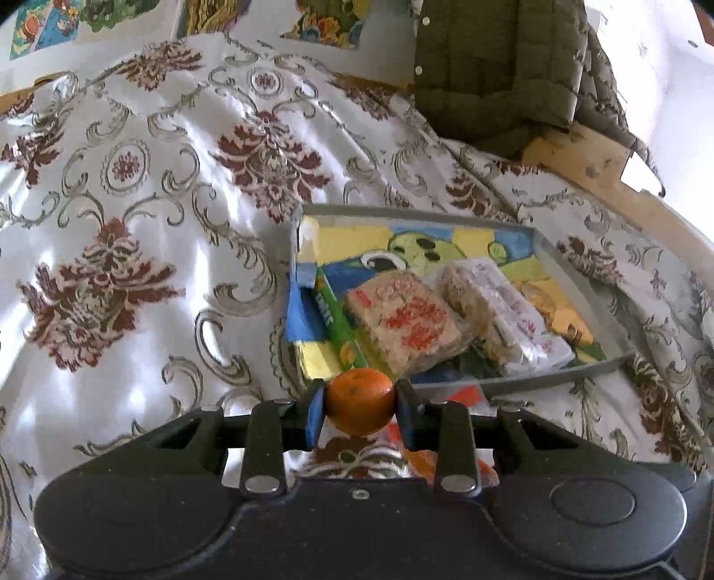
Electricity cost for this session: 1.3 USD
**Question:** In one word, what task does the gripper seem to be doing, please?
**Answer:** Grasping

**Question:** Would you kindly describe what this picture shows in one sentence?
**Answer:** A black gripper holds an orange fruit in front of a colorful tray of wrapped packages on a shiny, floral-patterned bedspread.

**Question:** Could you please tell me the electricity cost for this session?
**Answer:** The electricity cost for this session is 1.3 USD.

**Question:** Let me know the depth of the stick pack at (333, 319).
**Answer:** ~267 millimeters

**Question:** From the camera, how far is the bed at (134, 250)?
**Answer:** ~263 millimeters

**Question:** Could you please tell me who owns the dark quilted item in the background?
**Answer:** Can't tell from the photo.

